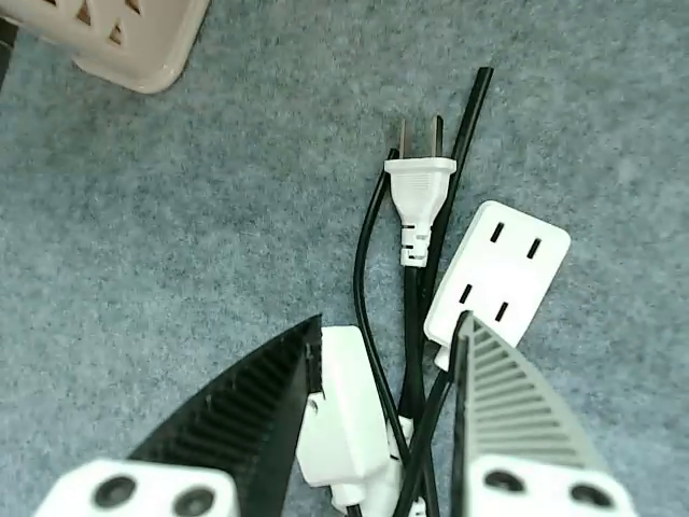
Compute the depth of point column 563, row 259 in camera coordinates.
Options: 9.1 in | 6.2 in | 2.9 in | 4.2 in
6.2 in
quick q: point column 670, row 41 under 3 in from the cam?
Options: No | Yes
No
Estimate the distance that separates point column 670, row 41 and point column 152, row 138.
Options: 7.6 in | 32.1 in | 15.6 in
7.6 in
